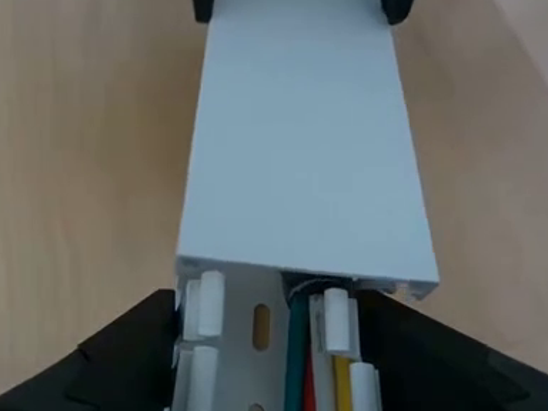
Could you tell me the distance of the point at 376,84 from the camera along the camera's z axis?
119 mm

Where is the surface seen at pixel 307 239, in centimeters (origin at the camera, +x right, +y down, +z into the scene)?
(0.6, 0.7, 9.0)

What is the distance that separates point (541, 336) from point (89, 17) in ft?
0.591

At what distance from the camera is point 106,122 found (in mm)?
145

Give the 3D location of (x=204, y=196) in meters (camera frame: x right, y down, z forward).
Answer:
(-0.014, -0.002, 0.093)

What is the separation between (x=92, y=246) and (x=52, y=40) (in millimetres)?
80

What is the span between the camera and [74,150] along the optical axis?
0.455 ft

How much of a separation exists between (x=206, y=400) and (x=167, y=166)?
0.080 meters

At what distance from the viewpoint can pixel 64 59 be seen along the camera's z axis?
0.153 metres

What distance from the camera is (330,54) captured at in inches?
4.81

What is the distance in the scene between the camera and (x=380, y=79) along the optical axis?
12.0cm

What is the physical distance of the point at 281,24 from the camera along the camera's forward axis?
0.414 ft

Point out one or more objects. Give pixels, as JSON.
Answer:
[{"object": "cables", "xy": [314, 394]}]

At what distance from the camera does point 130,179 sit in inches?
5.41

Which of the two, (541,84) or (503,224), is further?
(541,84)

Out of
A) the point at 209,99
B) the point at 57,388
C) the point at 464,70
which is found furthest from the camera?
the point at 464,70

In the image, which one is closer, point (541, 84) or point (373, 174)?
point (373, 174)

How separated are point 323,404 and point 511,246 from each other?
0.096m
